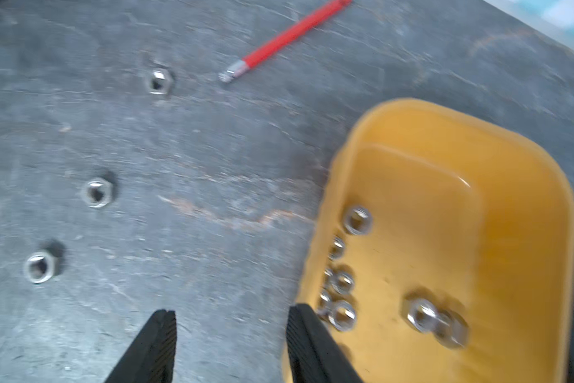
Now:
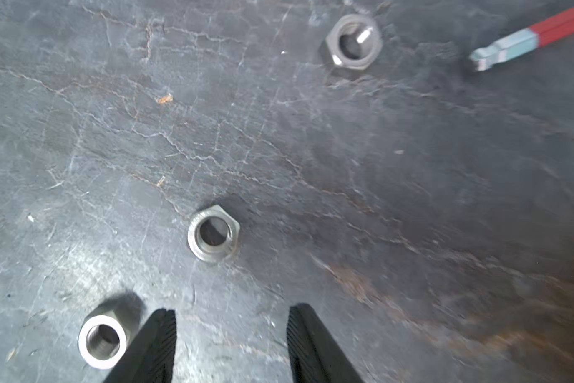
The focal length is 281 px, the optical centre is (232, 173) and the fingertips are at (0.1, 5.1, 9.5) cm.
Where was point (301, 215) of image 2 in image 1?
[149, 175]
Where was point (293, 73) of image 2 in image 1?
[134, 102]
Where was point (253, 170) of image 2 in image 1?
[119, 156]
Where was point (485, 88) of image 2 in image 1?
[234, 90]
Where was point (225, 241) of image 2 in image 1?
[103, 196]
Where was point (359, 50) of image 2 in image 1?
[163, 84]
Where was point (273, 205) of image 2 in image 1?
[133, 173]
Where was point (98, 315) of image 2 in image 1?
[34, 253]
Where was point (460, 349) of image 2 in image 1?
[248, 228]
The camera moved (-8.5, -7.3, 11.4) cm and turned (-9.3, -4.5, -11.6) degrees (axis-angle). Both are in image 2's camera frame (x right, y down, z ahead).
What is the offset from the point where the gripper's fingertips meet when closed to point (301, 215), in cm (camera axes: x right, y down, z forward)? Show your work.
Match in image 1: (149, 175)
Lens distortion: small
Corrected for the turn = (149, 175) rotated by (9.3, 4.5, 11.6) degrees = (177, 115)
Parallax in x = 177 - 301 = -124 px
Pixels from centre = 177 - 232 = -55 px
Depth = (focal length * move right - pixels from centre * move ahead) / parallax = (281 * (-8.5) - (-55) * 11.4) / (-124) = (-2388.5 - (-627)) / (-124) = -1761.5 / (-124) = 14.2 cm
Right of the camera = (x - centre x) * depth / focal length = (301 - 232) * 14.2 / 281 = 3.5 cm
Down from the camera = (y - centre y) * depth / focal length = (215 - 173) * 14.2 / 281 = 2.1 cm
Offset = (right, down, depth) - fingertips = (3.5, 2.1, 14.2) - (0.1, 5.1, 9.5) = (3.4, -3.0, 4.7) cm
Between the fingers? no
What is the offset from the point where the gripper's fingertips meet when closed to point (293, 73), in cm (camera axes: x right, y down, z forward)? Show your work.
Match in image 1: (134, 102)
Lens distortion: small
Corrected for the turn = (134, 102) rotated by (9.3, 4.5, 11.6) degrees = (174, 36)
Parallax in x = 174 - 293 = -119 px
Pixels from centre = 174 - 232 = -58 px
Depth = (focal length * move right - pixels from centre * move ahead) / parallax = (281 * (-8.5) - (-58) * 11.4) / (-119) = (-2388.5 - (-661.2)) / (-119) = -1727.3 / (-119) = 14.5 cm
Right of the camera ≈ 3.1 cm
Down from the camera ≈ -4.8 cm
Offset = (right, down, depth) - fingertips = (3.1, -4.8, 14.5) - (0.1, 5.1, 9.5) = (3.0, -9.9, 5.0) cm
Between the fingers? no
